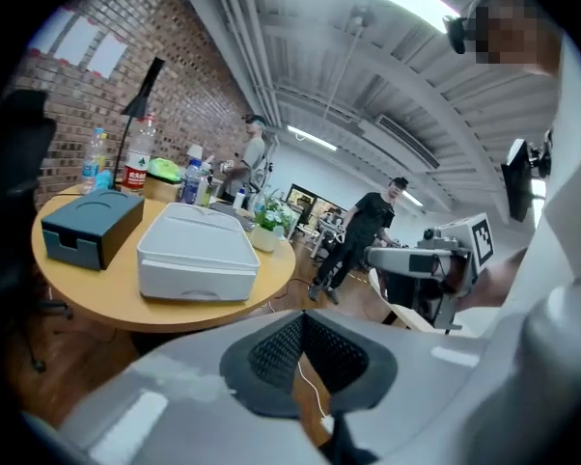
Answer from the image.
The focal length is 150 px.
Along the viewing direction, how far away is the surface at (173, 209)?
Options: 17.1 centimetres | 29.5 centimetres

29.5 centimetres

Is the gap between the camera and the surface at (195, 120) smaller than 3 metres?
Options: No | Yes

Yes

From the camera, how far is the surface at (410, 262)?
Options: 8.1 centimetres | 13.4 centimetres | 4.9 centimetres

13.4 centimetres

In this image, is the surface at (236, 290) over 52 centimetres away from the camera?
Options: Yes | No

No

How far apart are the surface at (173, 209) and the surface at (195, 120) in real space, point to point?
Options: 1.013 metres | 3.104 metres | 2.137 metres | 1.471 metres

2.137 metres

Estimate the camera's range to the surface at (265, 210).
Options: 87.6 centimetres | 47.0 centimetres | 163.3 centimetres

47.0 centimetres

